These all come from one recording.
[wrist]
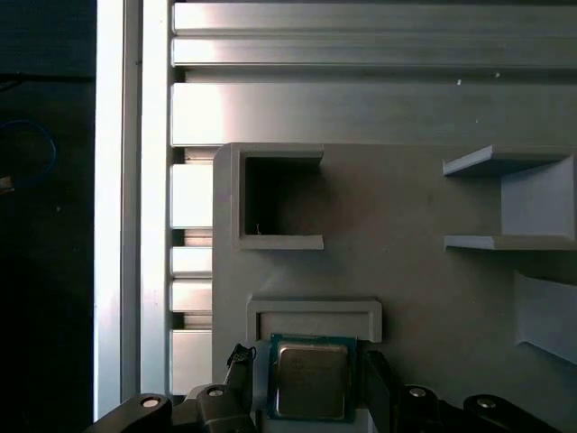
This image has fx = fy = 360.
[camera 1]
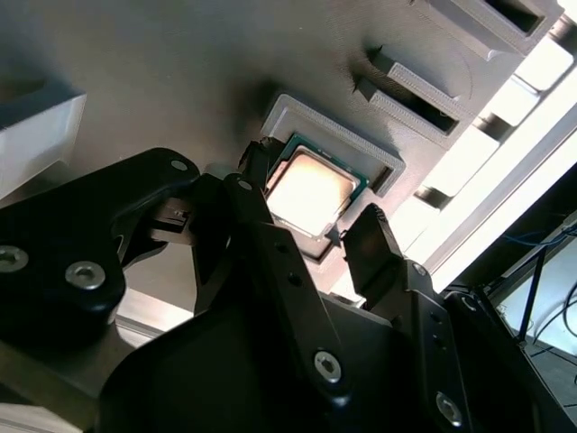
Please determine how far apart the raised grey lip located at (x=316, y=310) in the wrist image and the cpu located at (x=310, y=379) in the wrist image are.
The actual distance between the raised grey lip located at (x=316, y=310) in the wrist image and the cpu located at (x=310, y=379) in the wrist image is close to 2.9cm.
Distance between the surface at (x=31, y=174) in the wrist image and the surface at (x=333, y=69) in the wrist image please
Taking depth into account, the surface at (x=31, y=174) in the wrist image and the surface at (x=333, y=69) in the wrist image are 114.9cm apart.
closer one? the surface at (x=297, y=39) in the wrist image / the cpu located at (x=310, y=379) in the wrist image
Comparing the surface at (x=297, y=39) in the wrist image with the cpu located at (x=310, y=379) in the wrist image, the nearer to the camera is the cpu located at (x=310, y=379) in the wrist image.
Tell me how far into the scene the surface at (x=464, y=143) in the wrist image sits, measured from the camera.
From the lens, the surface at (x=464, y=143) in the wrist image is about 17.3cm away.
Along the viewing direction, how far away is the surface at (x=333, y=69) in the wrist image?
The surface at (x=333, y=69) in the wrist image appears at a camera distance of 17.5cm.
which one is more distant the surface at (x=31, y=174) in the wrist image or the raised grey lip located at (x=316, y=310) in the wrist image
Comparing the surface at (x=31, y=174) in the wrist image with the raised grey lip located at (x=316, y=310) in the wrist image, the object at greater depth is the surface at (x=31, y=174) in the wrist image.
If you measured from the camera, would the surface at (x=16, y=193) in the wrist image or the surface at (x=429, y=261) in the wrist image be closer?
Of the surface at (x=16, y=193) in the wrist image and the surface at (x=429, y=261) in the wrist image, nearest the camera position is the surface at (x=429, y=261) in the wrist image.
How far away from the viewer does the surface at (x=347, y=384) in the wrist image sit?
The surface at (x=347, y=384) in the wrist image appears at a camera distance of 15.2cm.
